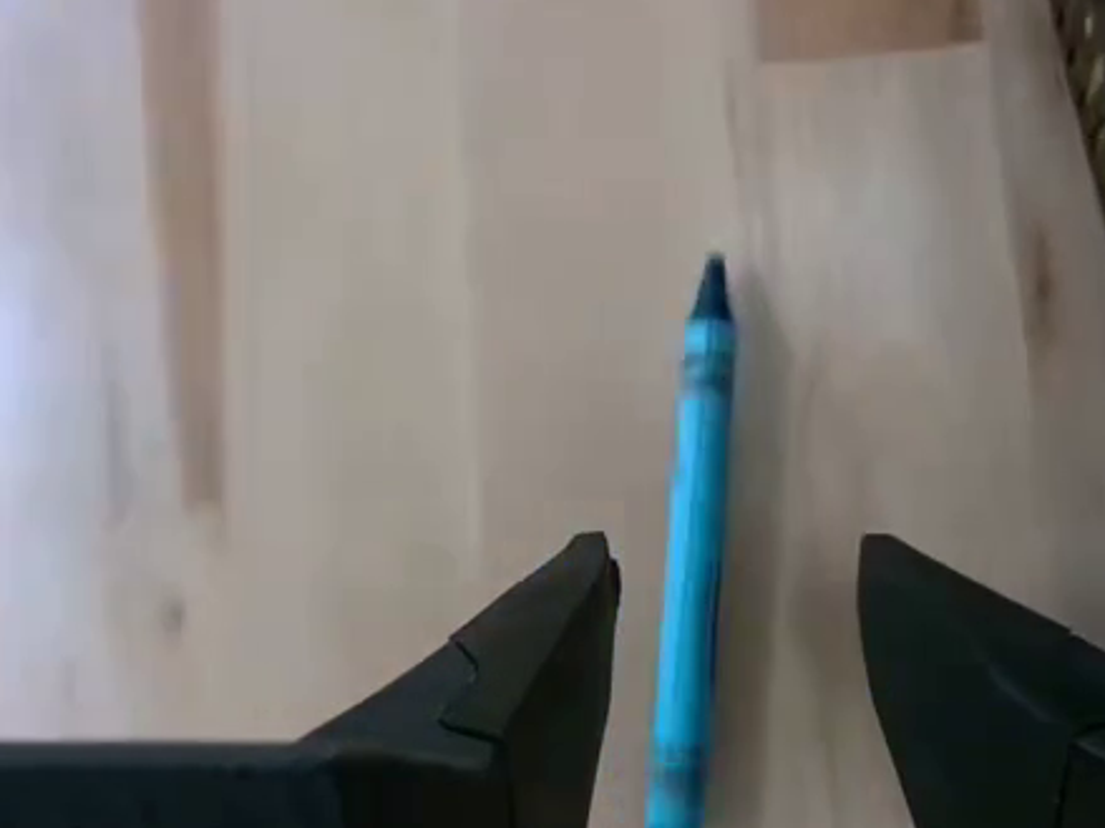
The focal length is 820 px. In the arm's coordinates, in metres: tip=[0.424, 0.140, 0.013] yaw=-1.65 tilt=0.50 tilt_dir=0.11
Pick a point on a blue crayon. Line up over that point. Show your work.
Blue crayon: pixel (690, 557)
Going straight down, the gripper lands at: (747, 575)
Gap right in the image ≈ -0.008 m
Gap up in the image ≈ 0.003 m
Image right, in the arm's axes = (cos(yaw), sin(yaw)) = (cos(-1.65), sin(-1.65)) = (-0.079, -0.997)
Image up, in the arm's axes = (-sin(yaw), cos(yaw)) = (0.997, -0.079)
Move = gap right · image right + gap up · image up = -0.008 · (-0.079, -0.997) + 0.003 · (0.997, -0.079) = (0.004, 0.008) m
Goal = tip + move = (0.424, 0.140) + (0.004, 0.008) = (0.428, 0.148) m
Length of the move = √(0.004² + 0.008²) = 0.009 m
Lined up before the move (within 0.02 m)? 0.009 < 0.02, so yes
